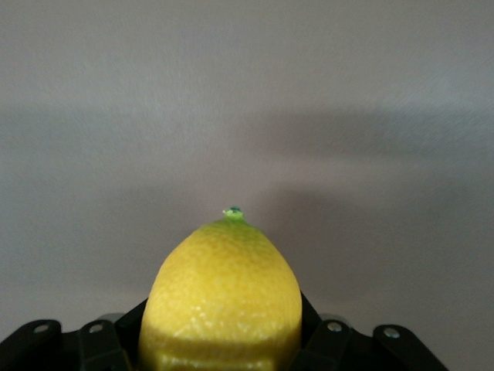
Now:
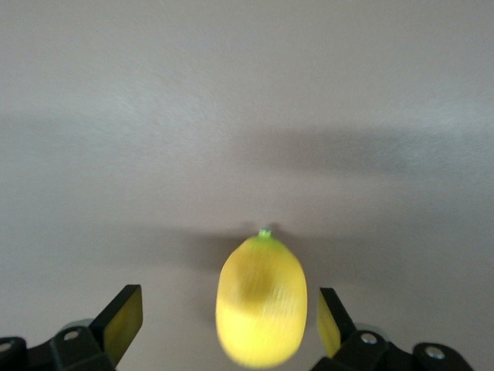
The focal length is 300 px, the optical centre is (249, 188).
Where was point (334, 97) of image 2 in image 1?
[308, 42]
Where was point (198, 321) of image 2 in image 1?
hidden
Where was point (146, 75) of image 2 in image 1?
[98, 26]
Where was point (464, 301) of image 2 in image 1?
[456, 264]
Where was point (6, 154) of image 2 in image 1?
out of view
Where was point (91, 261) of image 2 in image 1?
[58, 235]
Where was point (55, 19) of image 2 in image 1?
out of view
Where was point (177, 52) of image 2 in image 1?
out of view
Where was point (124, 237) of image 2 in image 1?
[90, 208]
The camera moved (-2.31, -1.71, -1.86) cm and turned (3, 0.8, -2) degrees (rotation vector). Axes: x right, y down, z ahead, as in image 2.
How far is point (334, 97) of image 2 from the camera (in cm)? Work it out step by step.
In image 1: (308, 42)
Lens distortion: small
With the camera's turn undone = (308, 42) rotated by (-3, -0.8, 2) degrees = (307, 63)
Disparity in y = 63 − 97 = -34 px
Pixels from centre = 63 − 188 = -125 px
Depth = (focal length × move down − pixels from centre × move ahead) ÷ disparity = (300 × (-1.71) − (-125) × (-1.86)) ÷ (-34) = (-513 − 232.5) ÷ (-34) = -745.5 ÷ (-34) = 21.9 cm
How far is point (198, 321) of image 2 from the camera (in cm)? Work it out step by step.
In image 1: hidden, so can't triangulate
Depth by eye ≈ 25.1 cm
